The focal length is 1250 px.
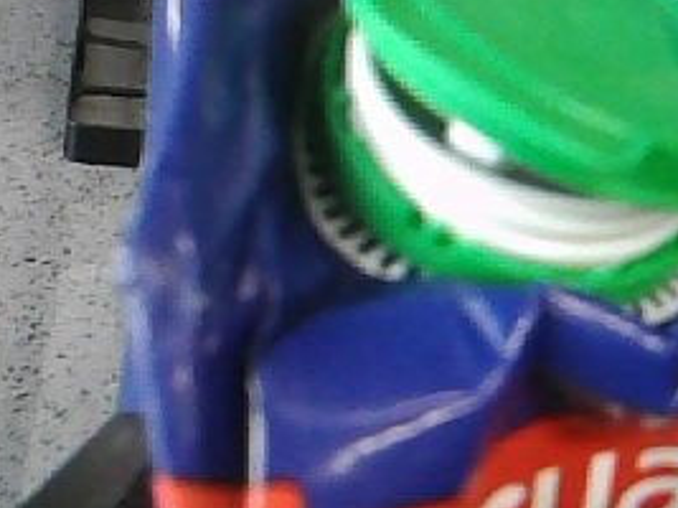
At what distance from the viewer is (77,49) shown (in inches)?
17.03

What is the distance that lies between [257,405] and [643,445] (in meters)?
0.02

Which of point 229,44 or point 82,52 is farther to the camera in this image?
point 82,52

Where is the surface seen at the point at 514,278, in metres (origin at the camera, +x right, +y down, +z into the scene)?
(0.010, 0.001, 0.071)

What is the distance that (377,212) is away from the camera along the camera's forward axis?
7.2 cm

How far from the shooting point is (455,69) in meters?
0.07

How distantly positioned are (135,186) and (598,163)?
33.8 centimetres

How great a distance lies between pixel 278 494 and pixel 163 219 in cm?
1.5

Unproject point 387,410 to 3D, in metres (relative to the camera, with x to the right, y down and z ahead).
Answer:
(0.002, 0.008, 0.064)

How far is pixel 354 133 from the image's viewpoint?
0.07 metres

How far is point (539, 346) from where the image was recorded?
6.6 centimetres

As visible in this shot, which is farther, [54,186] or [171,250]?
[54,186]

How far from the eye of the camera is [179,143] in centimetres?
6.9

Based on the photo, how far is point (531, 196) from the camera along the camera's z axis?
69 millimetres

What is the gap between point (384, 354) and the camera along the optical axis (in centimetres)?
6.6

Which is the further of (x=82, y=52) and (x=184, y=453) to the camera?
(x=82, y=52)

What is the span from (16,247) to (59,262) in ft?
0.04

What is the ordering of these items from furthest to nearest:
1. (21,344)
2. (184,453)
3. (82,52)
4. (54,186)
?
1. (82,52)
2. (54,186)
3. (21,344)
4. (184,453)

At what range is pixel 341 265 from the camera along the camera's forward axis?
0.236 ft

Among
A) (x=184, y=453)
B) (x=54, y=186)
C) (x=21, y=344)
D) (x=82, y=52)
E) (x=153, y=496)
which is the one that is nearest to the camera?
(x=184, y=453)

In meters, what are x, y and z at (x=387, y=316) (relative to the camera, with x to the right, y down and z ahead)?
(0.003, 0.003, 0.068)

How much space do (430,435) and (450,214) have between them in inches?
0.52
